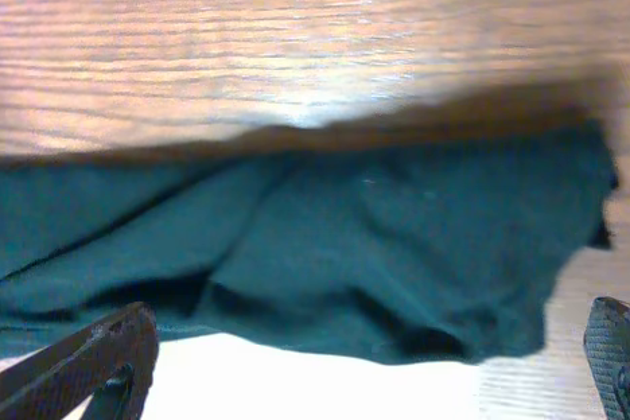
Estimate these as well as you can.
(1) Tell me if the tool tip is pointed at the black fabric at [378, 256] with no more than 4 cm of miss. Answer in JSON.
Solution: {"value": false}
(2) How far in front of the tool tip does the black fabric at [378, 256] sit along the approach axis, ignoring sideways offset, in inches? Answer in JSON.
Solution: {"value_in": 4.2}
